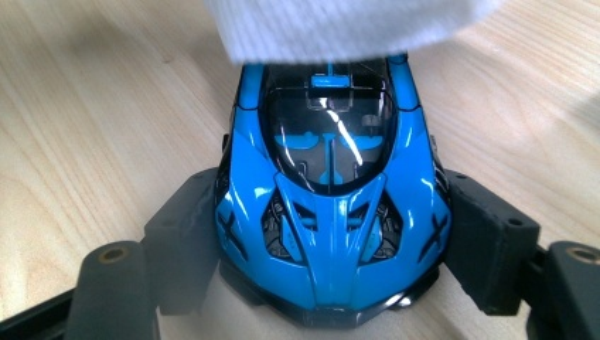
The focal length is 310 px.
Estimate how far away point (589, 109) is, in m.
0.132
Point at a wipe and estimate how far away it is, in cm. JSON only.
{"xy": [273, 31], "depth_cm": 11.2}
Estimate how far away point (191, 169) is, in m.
0.118
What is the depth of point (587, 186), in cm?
11.3
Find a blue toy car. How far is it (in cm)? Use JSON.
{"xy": [331, 201], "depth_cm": 7.5}
